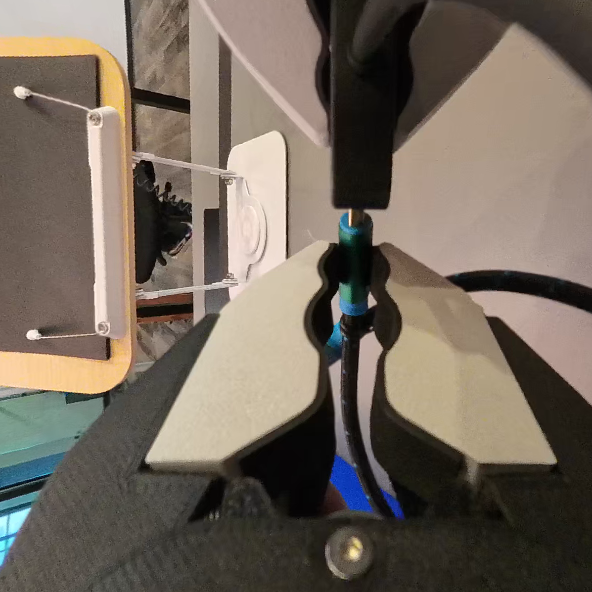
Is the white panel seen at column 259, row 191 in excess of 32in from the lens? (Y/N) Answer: N.
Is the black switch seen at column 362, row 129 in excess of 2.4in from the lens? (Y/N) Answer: Y.
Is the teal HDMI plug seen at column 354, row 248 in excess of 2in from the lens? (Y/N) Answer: Y.
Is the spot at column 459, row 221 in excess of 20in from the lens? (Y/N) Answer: N.
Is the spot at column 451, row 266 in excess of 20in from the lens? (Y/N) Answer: N.
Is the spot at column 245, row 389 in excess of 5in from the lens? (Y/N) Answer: N.
